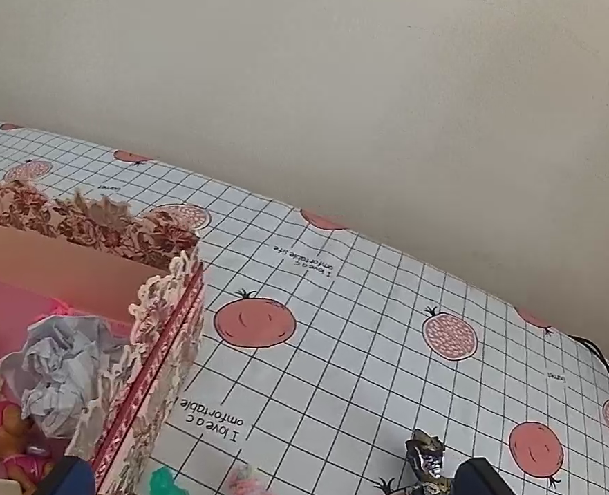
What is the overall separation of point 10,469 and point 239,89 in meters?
0.52

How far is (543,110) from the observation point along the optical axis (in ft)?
1.41

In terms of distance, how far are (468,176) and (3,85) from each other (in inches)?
34.14

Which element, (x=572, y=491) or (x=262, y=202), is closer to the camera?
(x=572, y=491)

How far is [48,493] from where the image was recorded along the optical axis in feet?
0.23

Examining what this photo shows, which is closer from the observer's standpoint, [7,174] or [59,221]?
[59,221]

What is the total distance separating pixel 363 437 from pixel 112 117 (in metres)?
0.62

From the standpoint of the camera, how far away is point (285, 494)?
248 millimetres

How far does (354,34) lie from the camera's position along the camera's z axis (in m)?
0.47

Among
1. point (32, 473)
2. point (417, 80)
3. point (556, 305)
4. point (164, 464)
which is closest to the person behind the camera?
point (32, 473)

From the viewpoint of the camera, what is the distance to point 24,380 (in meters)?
0.22

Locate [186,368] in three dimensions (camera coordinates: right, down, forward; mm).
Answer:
(-86, 87, 294)

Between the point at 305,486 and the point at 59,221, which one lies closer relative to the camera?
the point at 305,486

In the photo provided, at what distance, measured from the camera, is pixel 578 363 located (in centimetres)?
43.8

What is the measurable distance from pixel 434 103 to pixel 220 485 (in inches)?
18.07

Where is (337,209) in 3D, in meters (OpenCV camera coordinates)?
(0.046, -0.053, 0.592)

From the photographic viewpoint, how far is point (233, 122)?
1.904 ft

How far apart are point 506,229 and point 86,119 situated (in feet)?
2.23

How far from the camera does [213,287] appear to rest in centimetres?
39.4

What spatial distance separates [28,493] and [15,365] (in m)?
0.08

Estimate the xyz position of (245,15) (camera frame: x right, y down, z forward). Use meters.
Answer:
(-0.068, -0.310, 0.497)

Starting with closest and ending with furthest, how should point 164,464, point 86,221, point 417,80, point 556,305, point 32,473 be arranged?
point 32,473, point 164,464, point 86,221, point 417,80, point 556,305

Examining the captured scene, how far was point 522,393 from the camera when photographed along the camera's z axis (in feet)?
1.23
